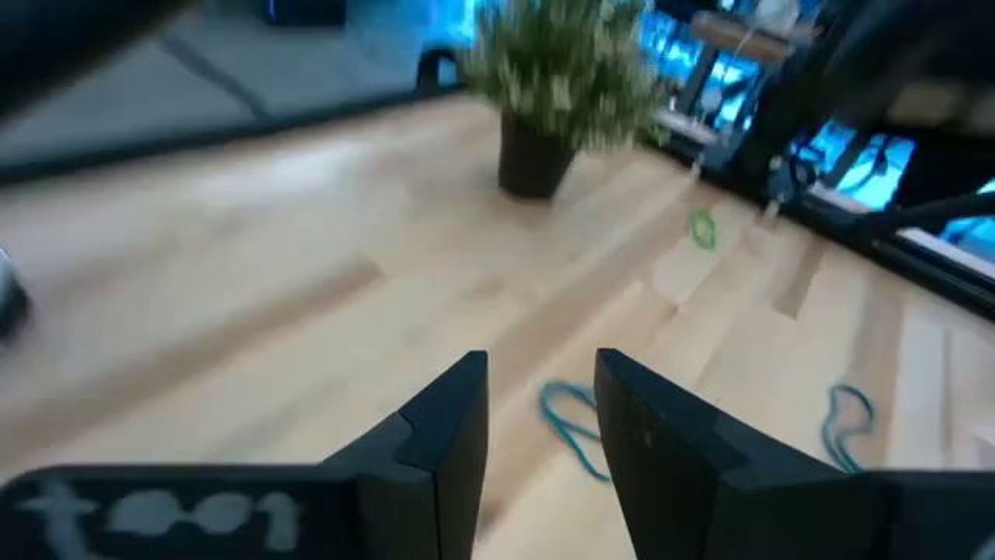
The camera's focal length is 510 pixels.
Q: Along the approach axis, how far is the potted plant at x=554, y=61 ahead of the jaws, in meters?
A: 0.333 meters
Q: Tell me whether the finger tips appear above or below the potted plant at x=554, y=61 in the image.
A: Below
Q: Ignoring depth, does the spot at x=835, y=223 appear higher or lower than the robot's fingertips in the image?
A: Higher
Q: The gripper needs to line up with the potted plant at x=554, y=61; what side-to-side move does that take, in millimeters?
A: Right 30 millimeters
